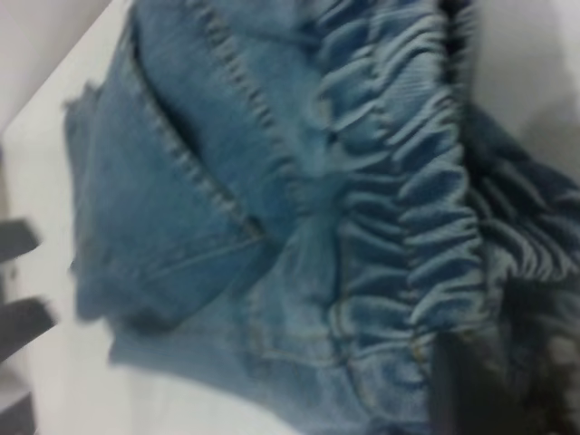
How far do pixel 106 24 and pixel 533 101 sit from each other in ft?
1.207

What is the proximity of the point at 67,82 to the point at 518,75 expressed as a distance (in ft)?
1.601

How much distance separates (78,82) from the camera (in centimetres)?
52.6

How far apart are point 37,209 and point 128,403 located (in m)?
0.344

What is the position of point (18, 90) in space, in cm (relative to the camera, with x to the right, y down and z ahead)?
(-33.8, -16.9, 70.7)

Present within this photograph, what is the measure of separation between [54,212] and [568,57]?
2.010ft

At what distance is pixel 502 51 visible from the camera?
7.16 inches

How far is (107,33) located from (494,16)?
0.344 metres

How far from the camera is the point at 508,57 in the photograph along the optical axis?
0.180 metres

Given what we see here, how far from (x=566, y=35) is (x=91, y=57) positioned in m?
0.415

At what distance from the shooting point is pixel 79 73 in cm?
52.0

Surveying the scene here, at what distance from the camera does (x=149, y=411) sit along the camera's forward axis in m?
0.461

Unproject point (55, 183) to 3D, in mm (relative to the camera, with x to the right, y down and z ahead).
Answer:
(-267, -46, 647)

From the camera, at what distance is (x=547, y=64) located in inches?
6.68

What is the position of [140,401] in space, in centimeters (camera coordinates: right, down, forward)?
(-12.5, 15.4, 48.0)

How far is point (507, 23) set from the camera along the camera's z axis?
0.181 m

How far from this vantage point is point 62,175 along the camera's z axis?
2.010 feet

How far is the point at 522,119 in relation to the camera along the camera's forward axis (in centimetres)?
17.8
